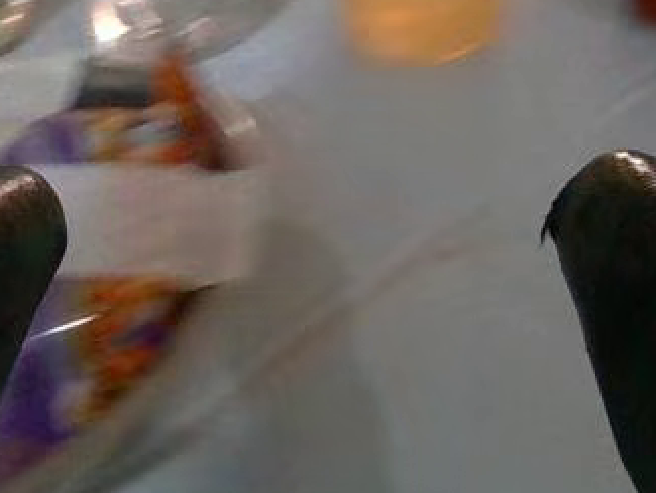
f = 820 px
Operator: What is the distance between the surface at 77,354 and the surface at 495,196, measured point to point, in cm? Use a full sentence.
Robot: The Euclidean distance from the surface at 77,354 to the surface at 495,196 measures 11.1 cm.
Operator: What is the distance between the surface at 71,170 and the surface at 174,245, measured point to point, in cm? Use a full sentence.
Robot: The Euclidean distance from the surface at 71,170 to the surface at 174,245 measures 3.5 cm.
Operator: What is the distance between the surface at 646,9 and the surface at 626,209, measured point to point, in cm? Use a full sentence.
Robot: The Euclidean distance from the surface at 646,9 to the surface at 626,209 measures 19.5 cm.
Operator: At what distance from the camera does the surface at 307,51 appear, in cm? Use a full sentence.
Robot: The surface at 307,51 sits 27.4 cm from the camera.
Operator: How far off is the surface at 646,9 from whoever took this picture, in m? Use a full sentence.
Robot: The z-distance from the camera to the surface at 646,9 is 0.260 m.
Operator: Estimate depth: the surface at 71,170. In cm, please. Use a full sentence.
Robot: The estimated depth of the surface at 71,170 from the camera is 16.7 cm.
